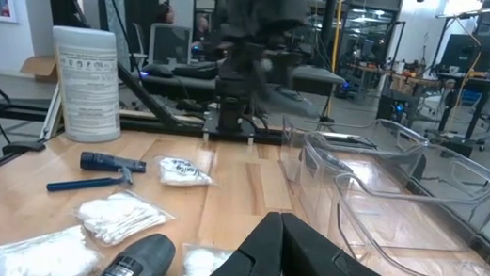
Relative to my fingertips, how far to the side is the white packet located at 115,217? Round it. 0.18 m to the left.
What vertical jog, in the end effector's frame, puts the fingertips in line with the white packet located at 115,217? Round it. 0.12 m down.
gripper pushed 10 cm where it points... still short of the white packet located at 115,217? Yes.
